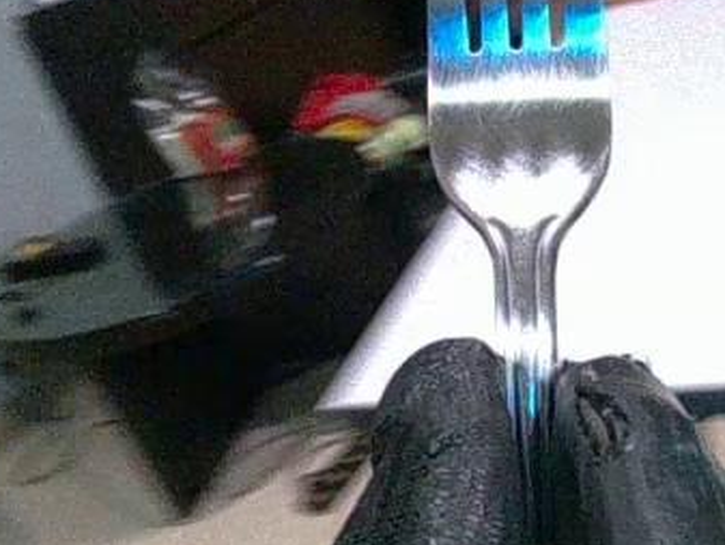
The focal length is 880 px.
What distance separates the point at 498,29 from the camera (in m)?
0.115

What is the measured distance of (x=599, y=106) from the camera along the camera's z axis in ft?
0.367

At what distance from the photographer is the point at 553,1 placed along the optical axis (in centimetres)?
11.4

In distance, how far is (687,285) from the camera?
1.232 feet

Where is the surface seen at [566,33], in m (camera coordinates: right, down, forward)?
(0.027, -0.031, 0.114)

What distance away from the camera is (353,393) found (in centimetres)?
38.1

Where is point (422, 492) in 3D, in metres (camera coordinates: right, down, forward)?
(0.005, 0.017, 0.067)

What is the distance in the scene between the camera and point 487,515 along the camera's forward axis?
0.211 feet

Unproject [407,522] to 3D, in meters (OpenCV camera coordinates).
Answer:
(0.003, 0.019, 0.064)

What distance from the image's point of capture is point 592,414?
0.248 feet

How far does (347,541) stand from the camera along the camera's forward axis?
6.9 cm

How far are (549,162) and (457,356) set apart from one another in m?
0.037

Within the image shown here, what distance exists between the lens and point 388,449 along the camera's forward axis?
75 millimetres
